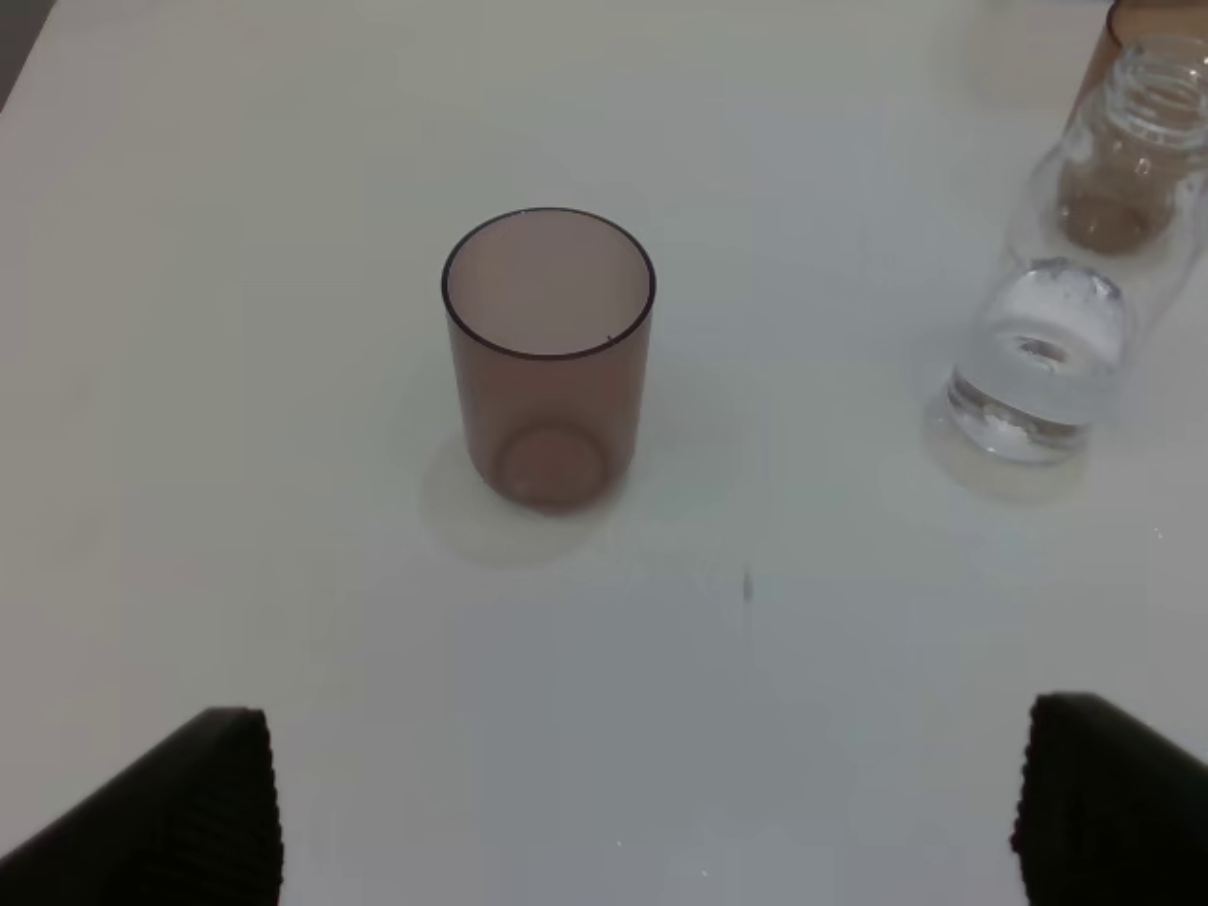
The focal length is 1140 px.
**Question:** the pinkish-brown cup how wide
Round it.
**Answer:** roughly 6 cm

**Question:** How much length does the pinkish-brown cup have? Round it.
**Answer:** I'd guess 11 cm.

